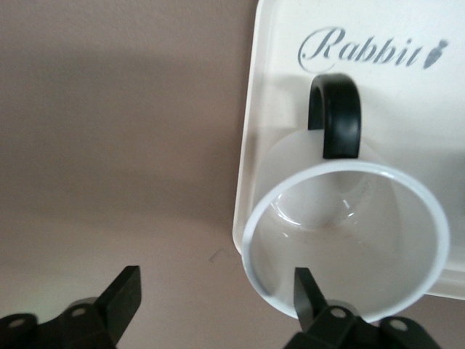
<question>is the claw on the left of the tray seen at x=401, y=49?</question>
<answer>Yes.</answer>
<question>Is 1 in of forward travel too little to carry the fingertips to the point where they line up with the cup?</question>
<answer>Yes.</answer>
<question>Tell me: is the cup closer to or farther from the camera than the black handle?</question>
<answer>Farther.</answer>
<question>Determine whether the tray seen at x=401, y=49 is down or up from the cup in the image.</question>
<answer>Up.</answer>
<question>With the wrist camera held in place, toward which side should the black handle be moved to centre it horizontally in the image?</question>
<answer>Left.</answer>
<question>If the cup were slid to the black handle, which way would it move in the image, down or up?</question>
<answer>Up.</answer>
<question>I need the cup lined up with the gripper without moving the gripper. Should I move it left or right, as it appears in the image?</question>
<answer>Left.</answer>
